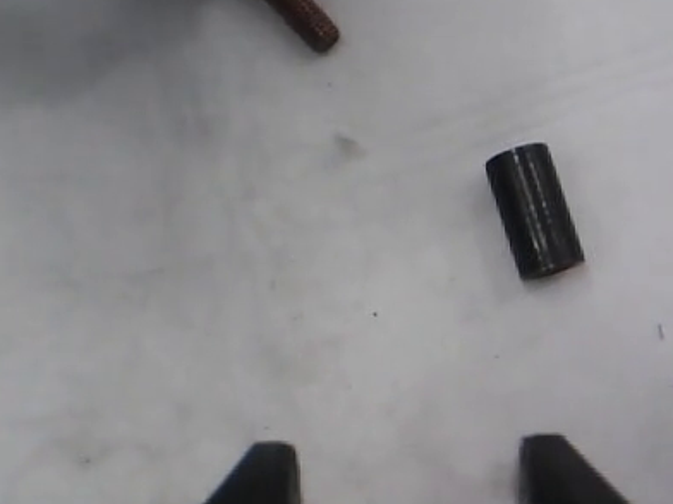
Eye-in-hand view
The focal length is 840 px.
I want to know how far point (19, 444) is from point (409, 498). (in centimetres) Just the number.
10.6
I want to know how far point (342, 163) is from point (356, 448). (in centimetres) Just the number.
7.8
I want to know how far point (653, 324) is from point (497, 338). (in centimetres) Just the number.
4.2
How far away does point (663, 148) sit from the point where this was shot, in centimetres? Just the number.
22.6
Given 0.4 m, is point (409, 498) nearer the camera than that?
Yes
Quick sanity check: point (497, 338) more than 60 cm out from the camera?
No
